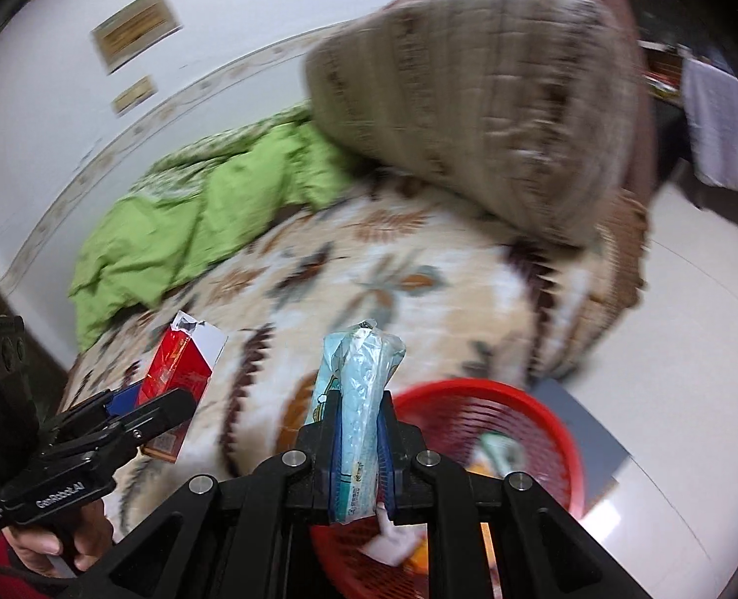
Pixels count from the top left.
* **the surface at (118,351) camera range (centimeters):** 60
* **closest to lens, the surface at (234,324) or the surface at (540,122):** surface at (540,122)
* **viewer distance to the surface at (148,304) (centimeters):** 67
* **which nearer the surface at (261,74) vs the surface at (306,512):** surface at (306,512)
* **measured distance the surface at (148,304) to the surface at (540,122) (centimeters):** 90
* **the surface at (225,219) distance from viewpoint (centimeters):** 74
